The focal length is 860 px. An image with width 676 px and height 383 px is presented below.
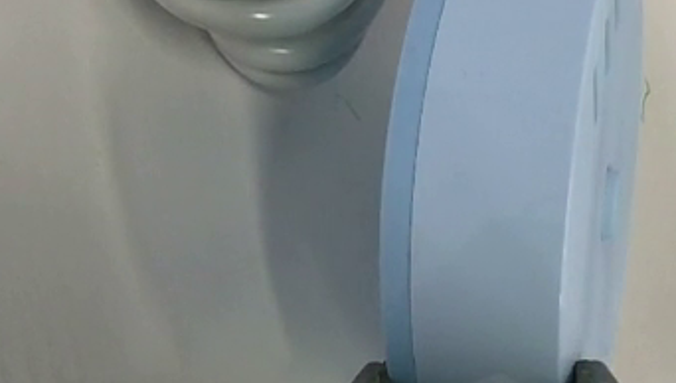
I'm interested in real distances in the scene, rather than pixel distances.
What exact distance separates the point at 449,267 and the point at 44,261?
69 mm

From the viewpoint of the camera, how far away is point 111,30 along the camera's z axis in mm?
166

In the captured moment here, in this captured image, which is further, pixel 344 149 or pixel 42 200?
pixel 344 149

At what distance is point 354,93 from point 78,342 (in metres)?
0.082

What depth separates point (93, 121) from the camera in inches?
6.29

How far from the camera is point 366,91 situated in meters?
0.200

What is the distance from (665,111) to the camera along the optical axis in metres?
0.281

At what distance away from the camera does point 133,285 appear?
15.7 centimetres

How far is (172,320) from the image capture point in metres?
0.160

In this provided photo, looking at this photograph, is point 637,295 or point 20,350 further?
point 637,295

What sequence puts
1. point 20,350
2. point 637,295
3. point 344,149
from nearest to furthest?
point 20,350 < point 344,149 < point 637,295

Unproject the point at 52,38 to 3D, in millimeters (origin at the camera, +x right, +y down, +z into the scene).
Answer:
(-47, -25, 159)

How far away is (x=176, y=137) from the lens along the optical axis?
169mm

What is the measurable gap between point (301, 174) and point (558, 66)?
0.077m

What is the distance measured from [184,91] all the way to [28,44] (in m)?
0.028

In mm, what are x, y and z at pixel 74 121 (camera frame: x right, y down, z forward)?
(-44, -11, 158)

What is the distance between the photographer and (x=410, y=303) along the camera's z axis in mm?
123

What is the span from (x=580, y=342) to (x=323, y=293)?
0.209ft

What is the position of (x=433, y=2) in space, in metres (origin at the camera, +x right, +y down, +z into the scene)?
(0.014, -0.027, 0.128)

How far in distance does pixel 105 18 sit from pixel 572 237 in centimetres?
9.5

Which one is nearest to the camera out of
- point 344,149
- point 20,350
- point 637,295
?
point 20,350

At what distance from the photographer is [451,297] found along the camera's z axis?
0.121m

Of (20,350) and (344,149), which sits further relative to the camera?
(344,149)
